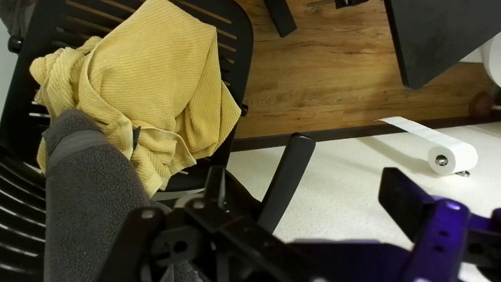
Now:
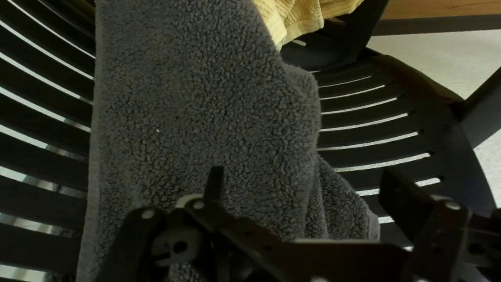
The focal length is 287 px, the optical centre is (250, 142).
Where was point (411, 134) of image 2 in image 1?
hidden
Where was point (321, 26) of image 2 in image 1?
[195, 163]
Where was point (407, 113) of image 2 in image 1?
hidden
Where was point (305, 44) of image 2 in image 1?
[187, 173]
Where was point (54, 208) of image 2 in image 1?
out of view
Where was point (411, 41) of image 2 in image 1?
[272, 153]
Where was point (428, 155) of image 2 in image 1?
hidden
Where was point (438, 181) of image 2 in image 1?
hidden
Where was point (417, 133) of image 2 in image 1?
hidden
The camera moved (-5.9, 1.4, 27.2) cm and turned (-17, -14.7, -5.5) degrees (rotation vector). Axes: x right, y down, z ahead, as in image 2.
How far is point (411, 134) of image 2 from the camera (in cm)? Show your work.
Same point in image 1: hidden, so can't triangulate
Depth ≈ 27.8 cm
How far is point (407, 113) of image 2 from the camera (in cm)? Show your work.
Same point in image 1: hidden, so can't triangulate
Depth ≈ 29.9 cm
